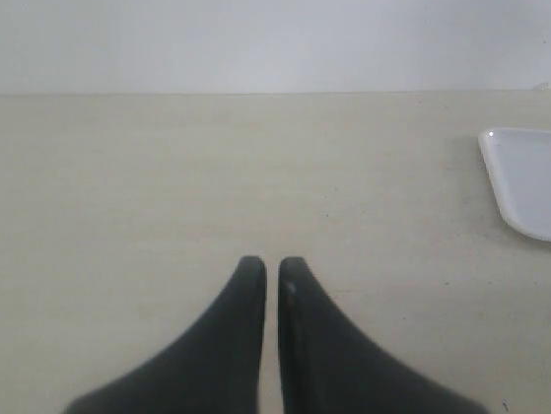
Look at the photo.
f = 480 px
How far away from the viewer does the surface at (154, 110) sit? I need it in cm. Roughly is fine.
62 cm
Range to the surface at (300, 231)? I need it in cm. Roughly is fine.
42 cm
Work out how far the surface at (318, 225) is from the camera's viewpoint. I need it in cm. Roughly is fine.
43 cm
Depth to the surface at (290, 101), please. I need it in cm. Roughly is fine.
64 cm
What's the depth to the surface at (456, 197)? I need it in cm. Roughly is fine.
45 cm
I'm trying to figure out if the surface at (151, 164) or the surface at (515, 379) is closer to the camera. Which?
the surface at (515, 379)
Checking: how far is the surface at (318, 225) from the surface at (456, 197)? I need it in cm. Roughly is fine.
14 cm
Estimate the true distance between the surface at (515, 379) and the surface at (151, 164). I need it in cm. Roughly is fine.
38 cm
